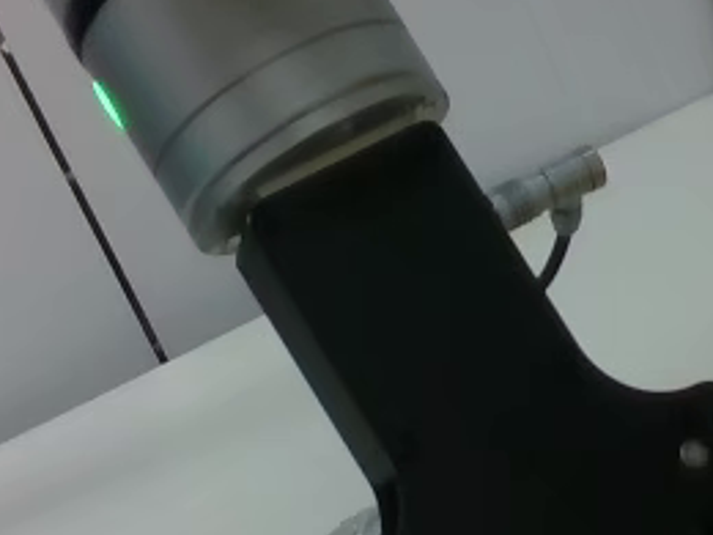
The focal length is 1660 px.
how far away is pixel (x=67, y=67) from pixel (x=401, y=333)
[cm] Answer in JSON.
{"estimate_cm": 60.6}
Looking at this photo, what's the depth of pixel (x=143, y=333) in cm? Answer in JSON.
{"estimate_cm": 89.1}
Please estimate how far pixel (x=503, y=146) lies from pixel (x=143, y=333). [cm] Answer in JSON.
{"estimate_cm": 21.5}
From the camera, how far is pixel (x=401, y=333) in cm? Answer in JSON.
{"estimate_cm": 27.9}
